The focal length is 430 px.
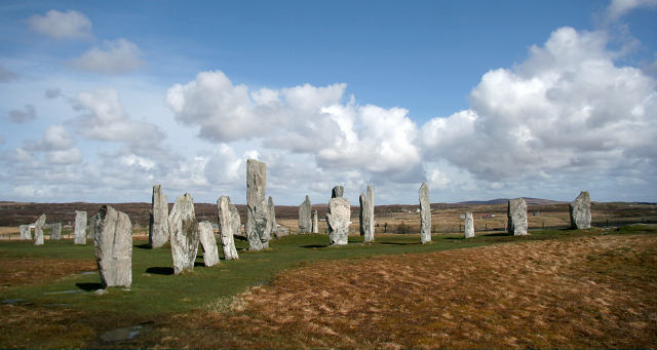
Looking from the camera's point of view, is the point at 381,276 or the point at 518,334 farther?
the point at 381,276

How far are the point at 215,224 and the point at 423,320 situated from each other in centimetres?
5125

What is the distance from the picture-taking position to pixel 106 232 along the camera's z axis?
42.4 ft

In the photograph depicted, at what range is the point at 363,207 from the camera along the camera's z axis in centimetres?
3297

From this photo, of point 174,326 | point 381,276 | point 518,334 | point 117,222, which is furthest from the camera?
point 381,276

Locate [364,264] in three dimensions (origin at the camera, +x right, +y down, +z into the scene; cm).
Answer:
(159, 389, 1866)

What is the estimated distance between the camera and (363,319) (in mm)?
11297

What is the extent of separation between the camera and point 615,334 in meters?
11.7

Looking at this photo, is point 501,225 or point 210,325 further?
point 501,225

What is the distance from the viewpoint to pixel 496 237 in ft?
103

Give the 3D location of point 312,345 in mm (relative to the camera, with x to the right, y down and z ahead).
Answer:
(-337, 3606, 9062)

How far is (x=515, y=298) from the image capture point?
14555 mm

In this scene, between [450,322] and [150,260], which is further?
[150,260]

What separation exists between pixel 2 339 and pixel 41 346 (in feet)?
3.14

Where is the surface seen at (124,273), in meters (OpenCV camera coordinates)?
(-6.23, 3.01, 13.10)

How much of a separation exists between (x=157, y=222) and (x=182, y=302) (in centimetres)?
1690

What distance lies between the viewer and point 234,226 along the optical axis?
101 feet

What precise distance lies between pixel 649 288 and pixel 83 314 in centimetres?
1876

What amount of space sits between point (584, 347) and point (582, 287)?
6.54 metres

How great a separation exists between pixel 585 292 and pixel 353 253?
11132 millimetres

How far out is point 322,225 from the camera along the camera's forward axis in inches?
2606

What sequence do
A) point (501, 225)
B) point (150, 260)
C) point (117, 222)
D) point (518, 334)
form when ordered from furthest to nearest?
point (501, 225), point (150, 260), point (117, 222), point (518, 334)

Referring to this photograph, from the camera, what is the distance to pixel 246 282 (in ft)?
47.9
